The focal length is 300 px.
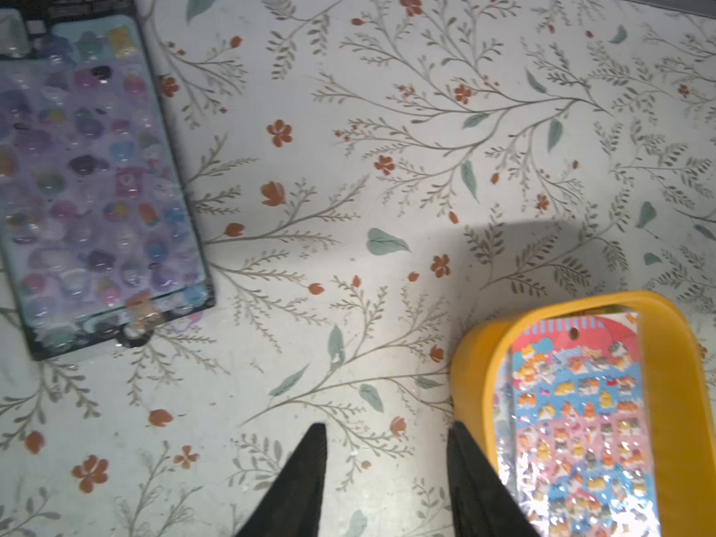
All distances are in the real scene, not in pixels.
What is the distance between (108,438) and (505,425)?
223 mm

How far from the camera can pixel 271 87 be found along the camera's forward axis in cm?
20.8

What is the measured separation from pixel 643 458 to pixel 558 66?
0.961 ft

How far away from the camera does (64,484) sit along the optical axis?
173 millimetres

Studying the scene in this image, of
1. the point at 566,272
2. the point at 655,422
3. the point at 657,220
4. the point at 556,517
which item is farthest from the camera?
the point at 657,220

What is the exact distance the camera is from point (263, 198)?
0.202 metres

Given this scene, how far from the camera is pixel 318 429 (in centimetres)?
9.2

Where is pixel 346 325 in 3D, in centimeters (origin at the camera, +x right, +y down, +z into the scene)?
(-0.7, 3.6, 20.4)

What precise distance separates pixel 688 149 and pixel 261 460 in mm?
458

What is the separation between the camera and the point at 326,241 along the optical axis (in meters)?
0.206

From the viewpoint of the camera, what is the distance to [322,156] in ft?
0.690

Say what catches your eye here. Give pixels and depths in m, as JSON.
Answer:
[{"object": "mustard-yellow storage box", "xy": [681, 372], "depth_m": 0.176}]

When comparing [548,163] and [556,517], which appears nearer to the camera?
[556,517]

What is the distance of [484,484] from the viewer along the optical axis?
6.7 centimetres

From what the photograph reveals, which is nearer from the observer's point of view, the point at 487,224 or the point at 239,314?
the point at 239,314

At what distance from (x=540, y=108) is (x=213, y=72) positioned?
0.254m

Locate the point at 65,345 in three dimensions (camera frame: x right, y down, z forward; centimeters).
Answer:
(-15.7, 3.9, 17.8)

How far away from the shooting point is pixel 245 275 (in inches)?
7.72
